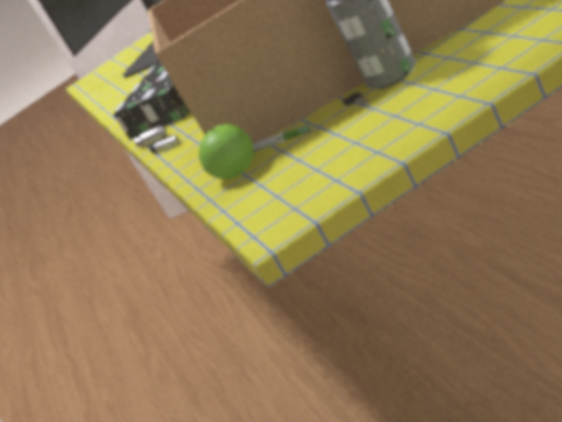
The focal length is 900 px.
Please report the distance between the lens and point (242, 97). 1.17 m
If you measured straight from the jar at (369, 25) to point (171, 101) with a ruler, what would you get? 0.44 m
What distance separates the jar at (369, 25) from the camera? 1.09 m
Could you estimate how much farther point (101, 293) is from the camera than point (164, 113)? 1.19 m
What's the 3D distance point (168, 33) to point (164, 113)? 0.12 m
